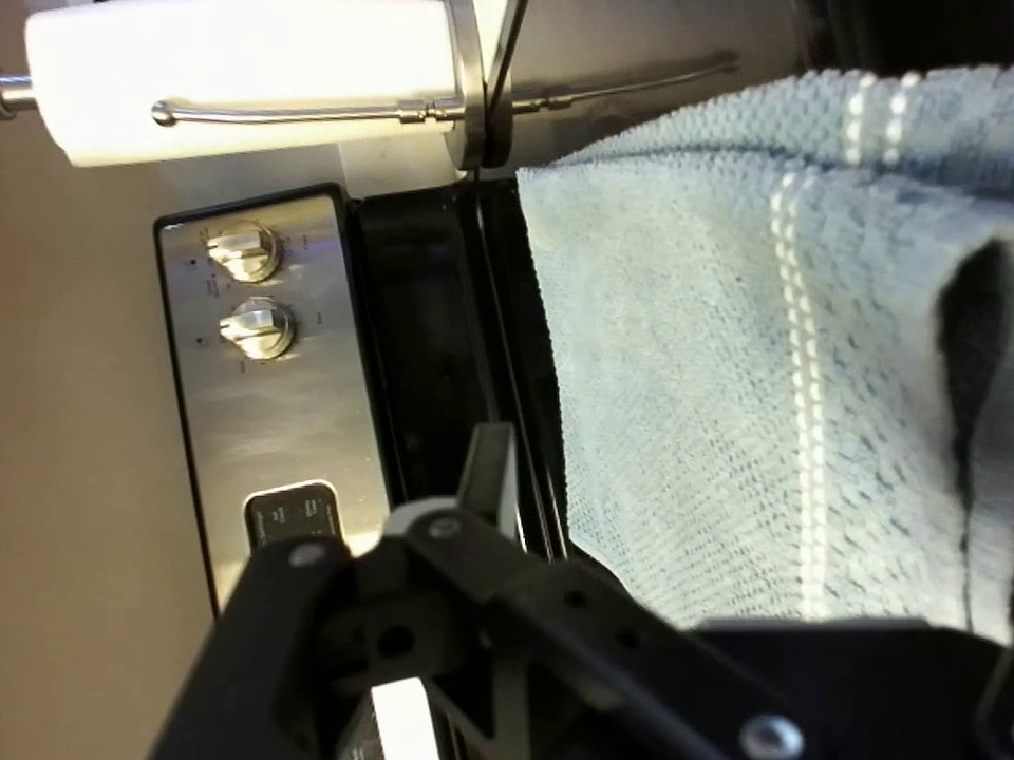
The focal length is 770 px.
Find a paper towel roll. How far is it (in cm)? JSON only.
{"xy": [127, 54], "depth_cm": 52.5}
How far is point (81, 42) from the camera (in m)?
0.521
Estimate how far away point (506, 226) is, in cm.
67.4
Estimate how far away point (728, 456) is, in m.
0.245
